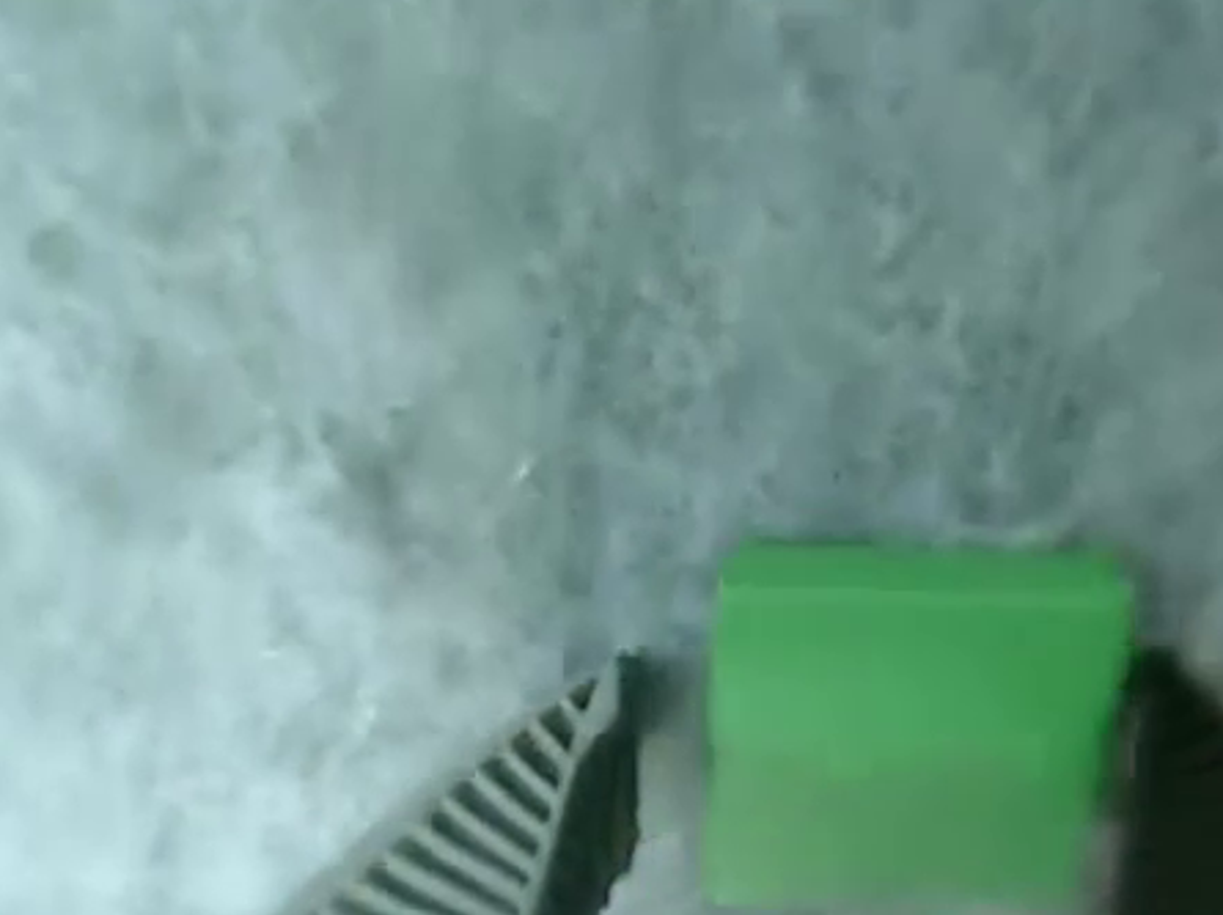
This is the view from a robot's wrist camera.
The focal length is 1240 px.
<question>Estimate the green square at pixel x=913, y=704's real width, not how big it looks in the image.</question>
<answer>Roughly 3.4 cm.</answer>
